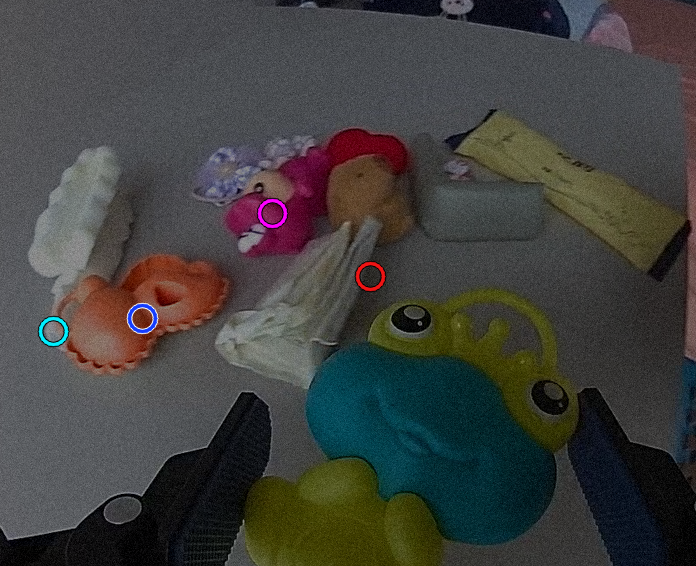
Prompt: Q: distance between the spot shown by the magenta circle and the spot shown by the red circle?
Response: 5.4 cm

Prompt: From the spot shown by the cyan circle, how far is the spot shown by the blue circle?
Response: 4.7 cm

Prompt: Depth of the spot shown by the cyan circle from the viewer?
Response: 21.5 cm

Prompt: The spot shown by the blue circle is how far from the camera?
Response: 21.6 cm

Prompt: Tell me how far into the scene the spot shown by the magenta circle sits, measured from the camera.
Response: 24.3 cm

